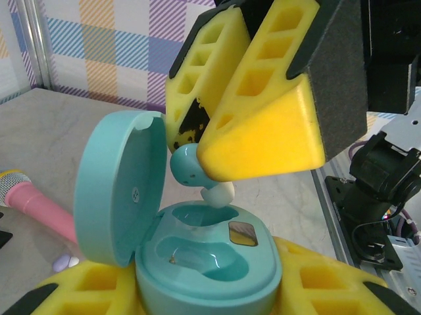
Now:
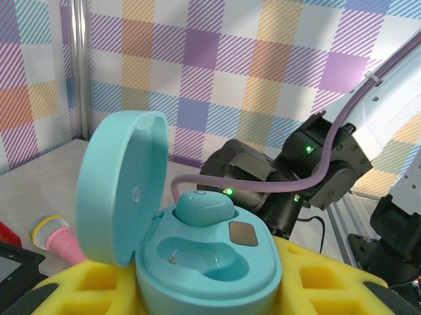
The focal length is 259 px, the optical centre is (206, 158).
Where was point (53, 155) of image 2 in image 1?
[10, 106]
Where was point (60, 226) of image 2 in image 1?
[20, 181]
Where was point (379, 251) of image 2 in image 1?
[355, 191]
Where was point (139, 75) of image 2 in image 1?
[100, 9]
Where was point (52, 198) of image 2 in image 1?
[11, 152]
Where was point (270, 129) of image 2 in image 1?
hidden
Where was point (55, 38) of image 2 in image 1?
out of view
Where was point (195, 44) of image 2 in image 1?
out of view
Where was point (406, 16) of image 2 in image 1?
out of view
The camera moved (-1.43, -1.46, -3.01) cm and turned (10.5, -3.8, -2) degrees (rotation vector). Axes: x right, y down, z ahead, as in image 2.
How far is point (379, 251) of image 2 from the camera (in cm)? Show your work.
Match in image 1: (355, 191)
Lens distortion: small
Without the rotation = (355, 191) rotated by (-10.5, 3.8, 2) degrees = (384, 250)
Parallax in x = 384 - 379 = 5 px, too small to triangulate
Depth ≈ 40.8 cm
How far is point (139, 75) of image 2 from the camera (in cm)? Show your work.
Match in image 1: (100, 9)
Lens distortion: small
Without the rotation = (100, 9) rotated by (-10.5, 3.8, 2) degrees = (131, 66)
Parallax in y = 66 - 75 = -9 px, too small to triangulate
Depth ≈ 72.1 cm
